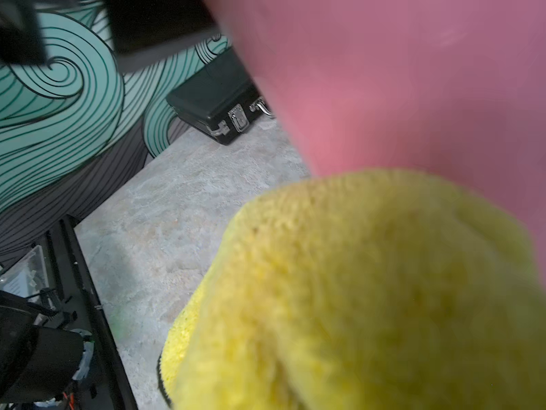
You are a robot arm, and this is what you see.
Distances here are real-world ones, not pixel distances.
How far is pixel (34, 106) to pixel (139, 328)?
402 millimeters
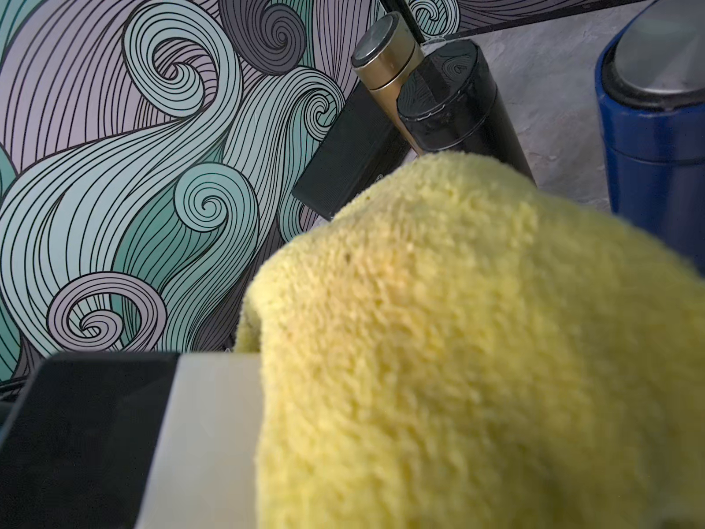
How far is pixel (13, 332) to pixel (94, 121)?
360 millimeters
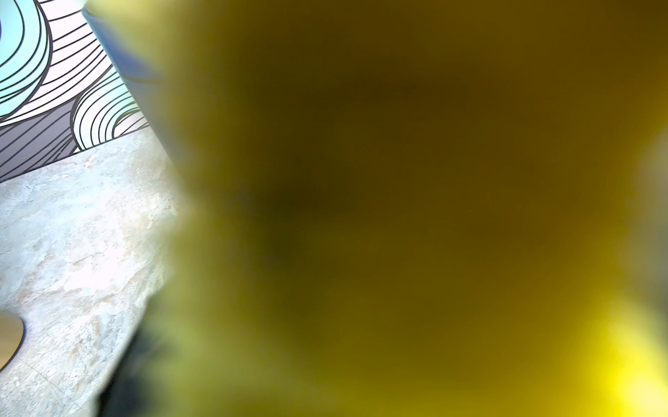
How far is pixel (60, 17) to pixel (66, 400)?
456 millimeters
